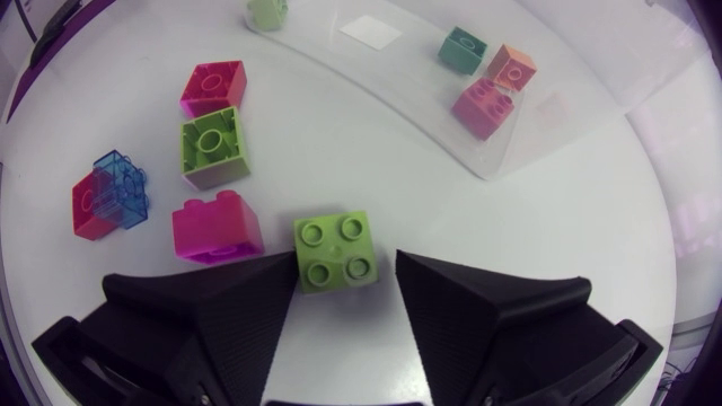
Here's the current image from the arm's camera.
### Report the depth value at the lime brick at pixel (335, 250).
10.1 cm

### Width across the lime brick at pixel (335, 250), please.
3.1 cm

